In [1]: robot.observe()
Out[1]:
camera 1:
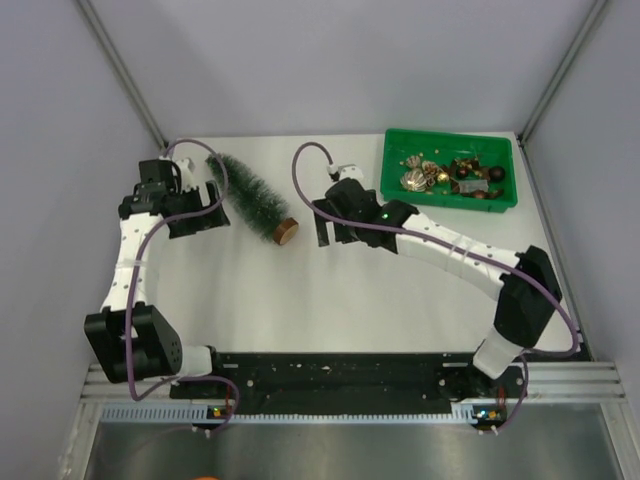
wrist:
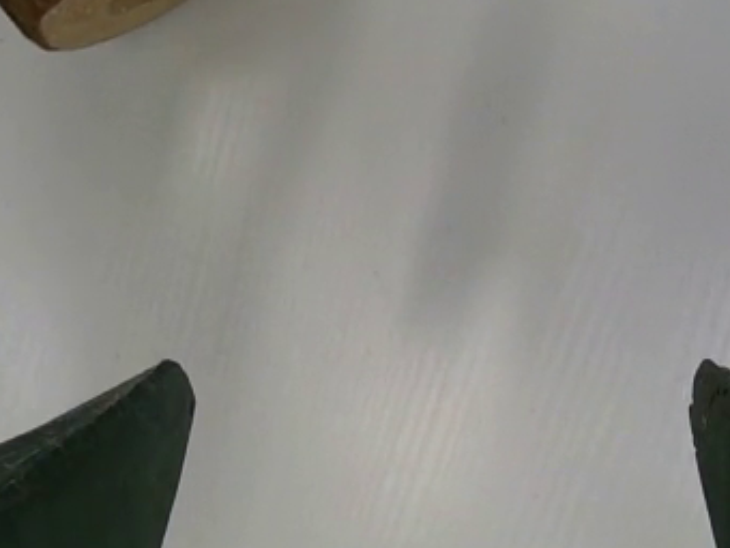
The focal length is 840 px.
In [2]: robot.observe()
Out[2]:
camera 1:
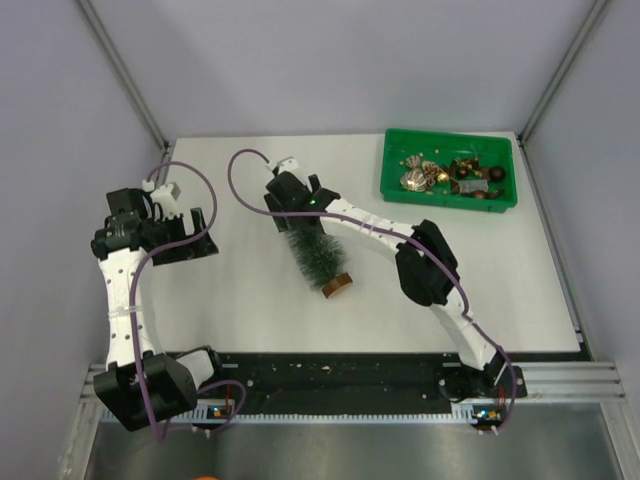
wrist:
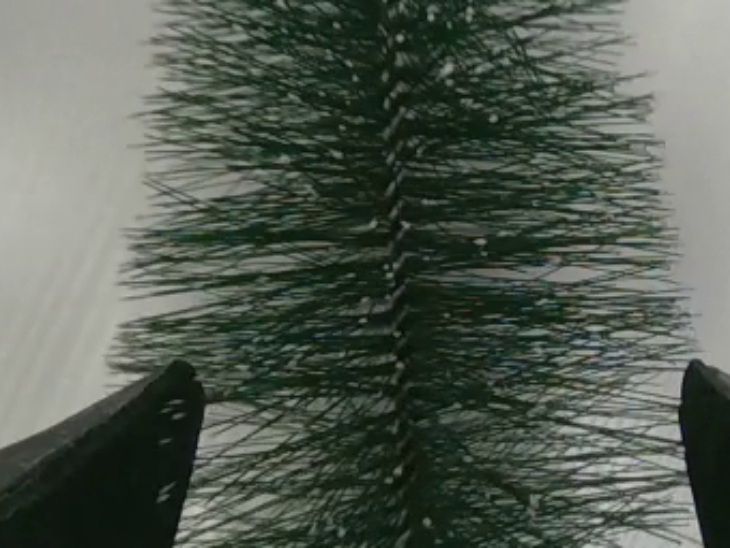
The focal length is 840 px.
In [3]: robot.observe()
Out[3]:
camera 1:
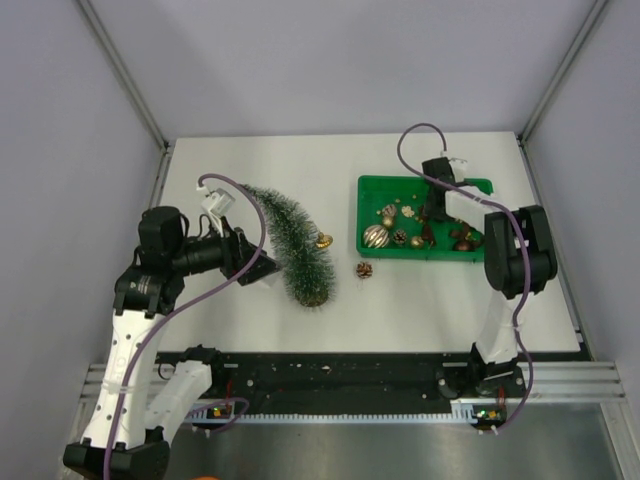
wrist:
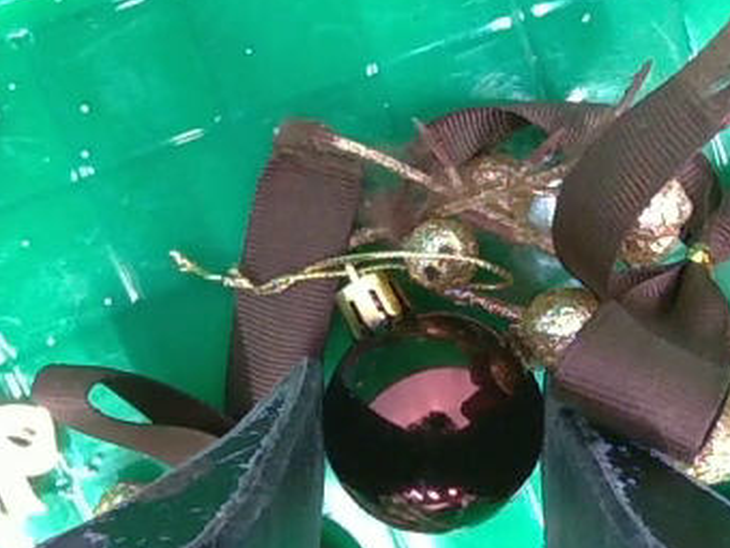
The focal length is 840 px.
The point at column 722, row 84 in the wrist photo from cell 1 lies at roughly 271 millimeters from the camera.
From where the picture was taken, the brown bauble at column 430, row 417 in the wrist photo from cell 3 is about 126 millimeters away.
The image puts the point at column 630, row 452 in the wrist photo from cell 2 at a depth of 223 millimeters.
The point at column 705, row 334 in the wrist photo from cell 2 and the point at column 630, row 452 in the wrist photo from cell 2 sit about 39 millimeters from each other.
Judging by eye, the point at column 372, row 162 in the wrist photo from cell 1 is 301 millimeters from the camera.
